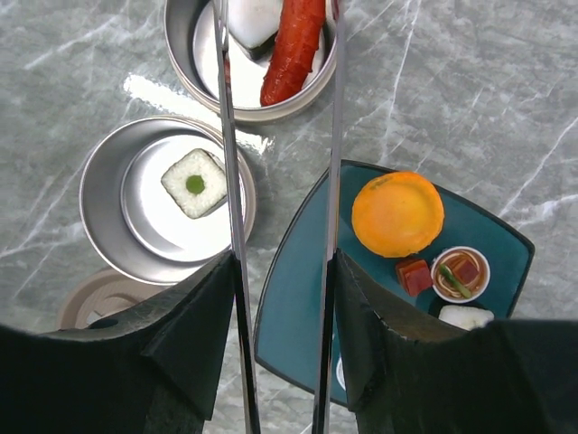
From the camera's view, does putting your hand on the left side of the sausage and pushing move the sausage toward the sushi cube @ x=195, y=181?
no
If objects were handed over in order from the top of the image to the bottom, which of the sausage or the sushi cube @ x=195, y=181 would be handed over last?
the sushi cube
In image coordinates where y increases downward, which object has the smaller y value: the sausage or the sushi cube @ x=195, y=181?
the sausage
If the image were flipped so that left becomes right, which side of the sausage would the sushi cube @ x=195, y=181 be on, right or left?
right
